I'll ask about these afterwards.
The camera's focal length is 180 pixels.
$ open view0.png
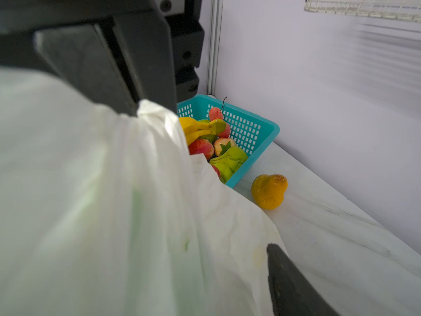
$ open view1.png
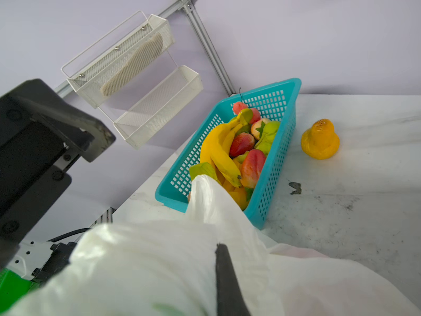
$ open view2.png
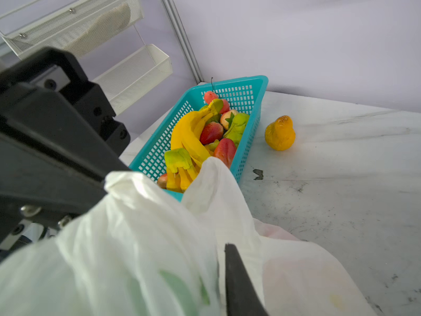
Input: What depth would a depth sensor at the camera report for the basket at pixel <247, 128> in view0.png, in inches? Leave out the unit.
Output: 18.0
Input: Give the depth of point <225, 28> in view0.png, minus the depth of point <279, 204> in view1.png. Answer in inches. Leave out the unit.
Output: 11.8
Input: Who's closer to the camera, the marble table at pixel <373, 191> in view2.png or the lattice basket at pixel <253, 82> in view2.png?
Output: marble table
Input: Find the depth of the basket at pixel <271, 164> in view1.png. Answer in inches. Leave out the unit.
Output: 10.9
